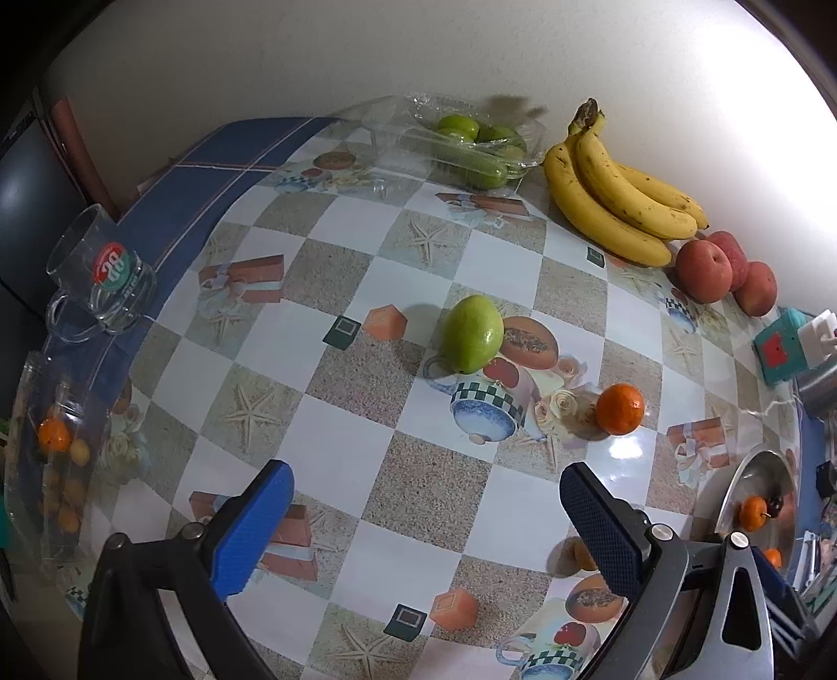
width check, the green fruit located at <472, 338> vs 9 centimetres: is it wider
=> nope
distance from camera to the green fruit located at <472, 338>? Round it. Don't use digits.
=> nineteen centimetres
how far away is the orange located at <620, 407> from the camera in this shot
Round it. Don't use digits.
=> eighteen centimetres
